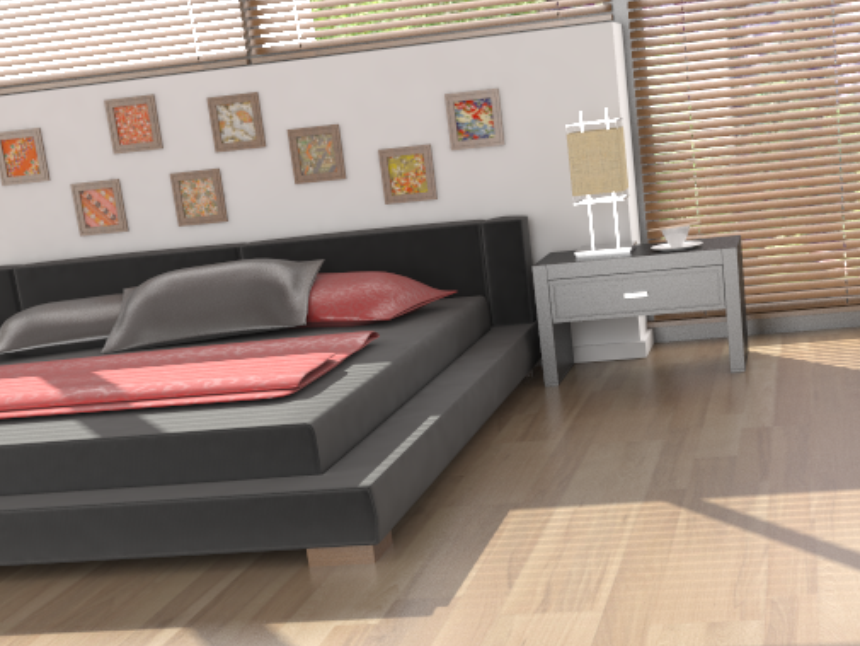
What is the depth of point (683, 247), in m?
5.223
